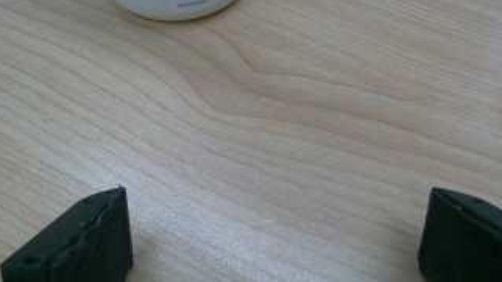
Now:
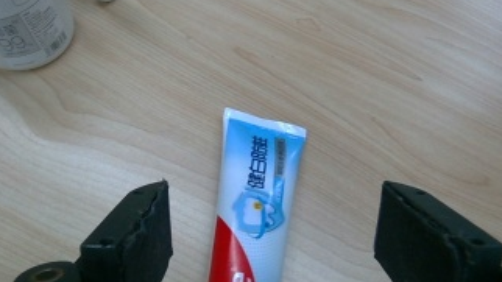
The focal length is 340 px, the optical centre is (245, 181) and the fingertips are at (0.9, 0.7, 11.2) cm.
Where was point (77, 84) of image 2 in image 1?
[265, 37]
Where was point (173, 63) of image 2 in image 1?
[405, 5]
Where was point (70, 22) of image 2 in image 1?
out of view
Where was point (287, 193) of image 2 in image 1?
out of view
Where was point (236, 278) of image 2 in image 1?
out of view
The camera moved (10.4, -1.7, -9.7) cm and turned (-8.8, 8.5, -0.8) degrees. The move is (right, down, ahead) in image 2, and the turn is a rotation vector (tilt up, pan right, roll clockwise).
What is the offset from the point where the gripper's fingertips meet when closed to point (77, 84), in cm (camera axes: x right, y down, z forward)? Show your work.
In image 1: (265, 37)
Lens distortion: small
With the camera's turn undone = (265, 37) rotated by (8.8, -8.5, 0.8) degrees = (216, -30)
Disparity in x = 216 - 77 = 139 px
Pixels from centre = 216 - 245 = -29 px
Depth = (focal length · move right - pixels from centre · move ahead) / disparity = (340 · 10.4 - (-29) · (-9.7)) / 139 = (3536 - 281.3) / 139 = 3254.7 / 139 = 23.4 cm
Right of the camera = (x - centre x) · depth / focal length = (77 - 245) · 23.4 / 340 = -11.6 cm
Down from the camera = (y - centre y) · depth / focal length = (84 - 181) · 23.4 / 340 = -6.7 cm
Offset = (right, down, depth) - fingertips = (-11.6, -6.7, 23.4) - (0.9, 0.7, 11.2) = (-12.5, -7.4, 12.2) cm
Between the fingers? no
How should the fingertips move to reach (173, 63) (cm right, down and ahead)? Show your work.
In image 1: (405, 5)
Lens distortion: small
With the camera's turn undone = (405, 5) rotated by (8.8, -8.5, 0.8) degrees = (362, -52)
Disparity in x = 362 - 173 = 189 px
Pixels from centre = 362 - 245 = 117 px
Depth = (focal length · move right - pixels from centre · move ahead) / disparity = (340 · 10.4 - 117 · (-9.7)) / 189 = (3536 - (-1134.9)) / 189 = 4670.9 / 189 = 24.7 cm
Right of the camera = (x - centre x) · depth / focal length = (173 - 245) · 24.7 / 340 = -5.2 cm
Down from the camera = (y - centre y) · depth / focal length = (63 - 181) · 24.7 / 340 = -8.6 cm
Offset = (right, down, depth) - fingertips = (-5.2, -8.6, 24.7) - (0.9, 0.7, 11.2) = (-6.1, -9.3, 13.5) cm
Between the fingers? no
